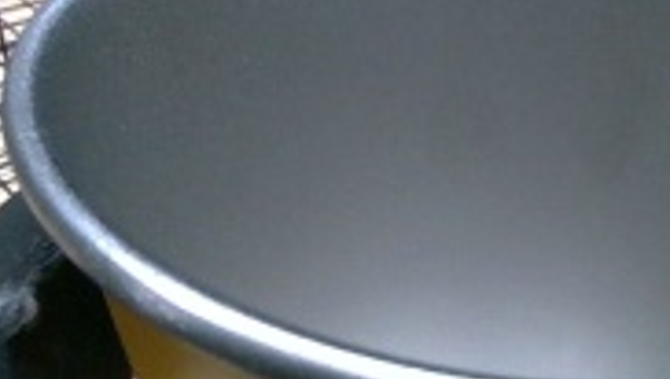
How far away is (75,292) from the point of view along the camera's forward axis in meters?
0.076

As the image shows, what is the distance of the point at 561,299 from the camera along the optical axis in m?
0.119

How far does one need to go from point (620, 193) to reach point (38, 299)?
0.077 metres

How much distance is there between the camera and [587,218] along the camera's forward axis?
0.115 metres

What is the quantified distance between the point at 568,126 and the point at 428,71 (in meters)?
0.022

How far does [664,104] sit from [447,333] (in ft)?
0.162

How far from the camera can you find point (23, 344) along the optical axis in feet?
0.227

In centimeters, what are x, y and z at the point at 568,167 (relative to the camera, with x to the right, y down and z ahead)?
(3.5, -0.3, 11.6)

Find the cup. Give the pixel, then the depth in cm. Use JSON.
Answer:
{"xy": [528, 141], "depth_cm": 11.8}

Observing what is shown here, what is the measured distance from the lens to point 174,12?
9.0 cm

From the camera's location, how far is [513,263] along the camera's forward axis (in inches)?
4.86

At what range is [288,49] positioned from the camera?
10.2 centimetres

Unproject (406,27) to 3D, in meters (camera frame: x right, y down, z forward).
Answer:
(0.010, -0.023, 0.112)

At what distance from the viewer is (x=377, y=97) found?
0.114 m

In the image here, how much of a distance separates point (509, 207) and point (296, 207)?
3.4 centimetres
